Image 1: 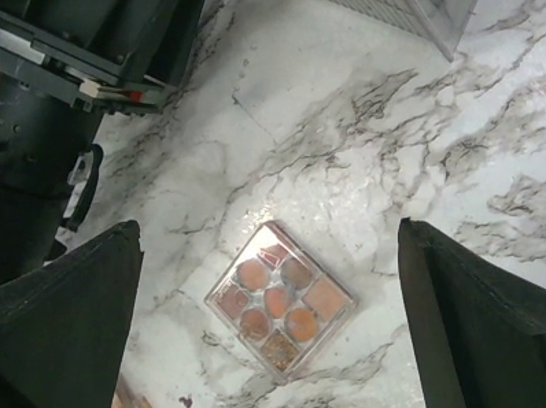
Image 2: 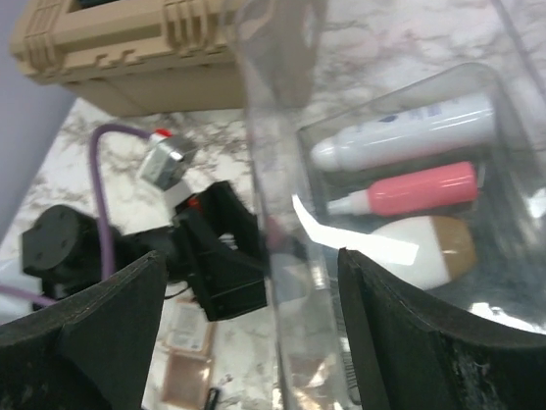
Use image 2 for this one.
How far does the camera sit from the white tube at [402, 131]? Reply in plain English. 33.5 cm from the camera.
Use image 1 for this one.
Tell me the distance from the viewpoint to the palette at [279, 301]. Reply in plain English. 31.6 cm from the camera.
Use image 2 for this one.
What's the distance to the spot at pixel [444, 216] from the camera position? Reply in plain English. The spot at pixel [444, 216] sits about 32.6 cm away.
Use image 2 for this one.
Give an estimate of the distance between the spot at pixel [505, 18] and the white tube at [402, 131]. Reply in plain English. Around 30.1 cm.
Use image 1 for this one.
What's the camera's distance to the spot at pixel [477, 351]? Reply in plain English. It's about 9.1 cm away.
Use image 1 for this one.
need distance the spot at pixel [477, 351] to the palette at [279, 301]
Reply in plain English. Just about 23.0 cm.
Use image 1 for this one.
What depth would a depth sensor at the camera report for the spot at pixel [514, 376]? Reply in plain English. It's about 7.6 cm away.
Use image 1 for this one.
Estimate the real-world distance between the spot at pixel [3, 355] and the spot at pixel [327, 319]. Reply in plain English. Best guess: 23.9 cm.
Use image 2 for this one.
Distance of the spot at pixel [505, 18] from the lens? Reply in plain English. About 49.3 cm from the camera.
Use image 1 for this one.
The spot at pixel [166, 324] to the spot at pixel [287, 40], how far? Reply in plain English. roughly 19.8 cm
